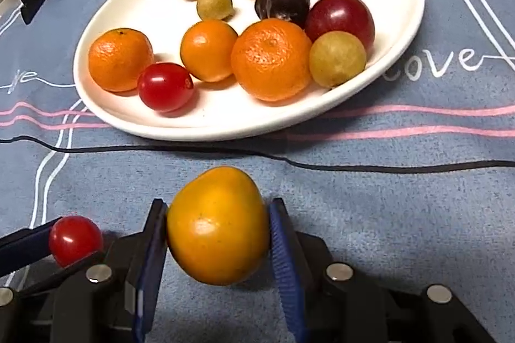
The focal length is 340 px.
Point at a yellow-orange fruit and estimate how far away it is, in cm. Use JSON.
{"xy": [218, 225], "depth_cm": 10.0}
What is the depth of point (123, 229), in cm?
17.1
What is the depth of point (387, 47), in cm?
16.9
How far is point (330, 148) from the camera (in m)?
0.163
